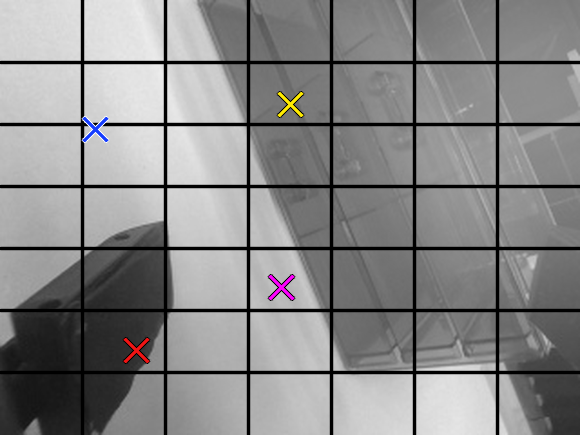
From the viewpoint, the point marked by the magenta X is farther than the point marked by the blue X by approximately 4 centimeters.
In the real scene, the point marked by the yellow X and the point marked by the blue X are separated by 9 centimeters, point to point.
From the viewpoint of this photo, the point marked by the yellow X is 21 centimeters away.
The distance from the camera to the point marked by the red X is 8 centimeters.
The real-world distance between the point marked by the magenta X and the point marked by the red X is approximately 13 centimeters.
